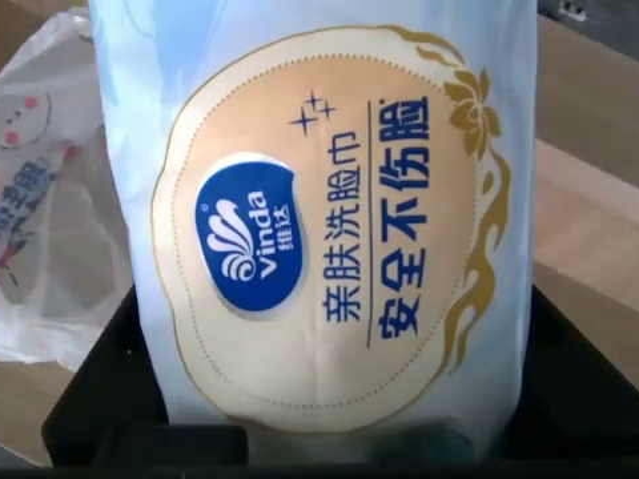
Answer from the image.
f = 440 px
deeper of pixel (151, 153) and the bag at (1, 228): the bag at (1, 228)
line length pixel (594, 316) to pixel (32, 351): 67.7 centimetres
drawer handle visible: NO
